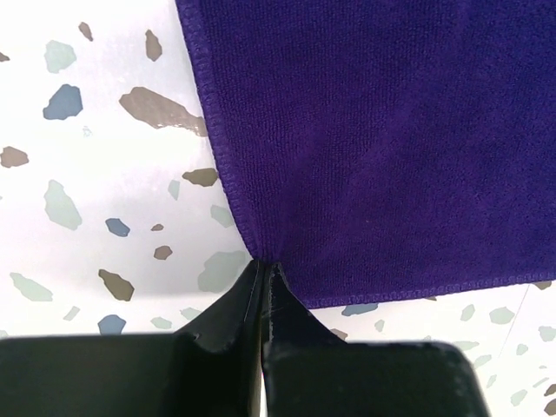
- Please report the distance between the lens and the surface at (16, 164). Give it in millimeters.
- 121 millimeters
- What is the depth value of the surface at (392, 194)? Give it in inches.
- 5.4 inches
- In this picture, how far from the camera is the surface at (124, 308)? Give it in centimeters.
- 15.7 centimeters
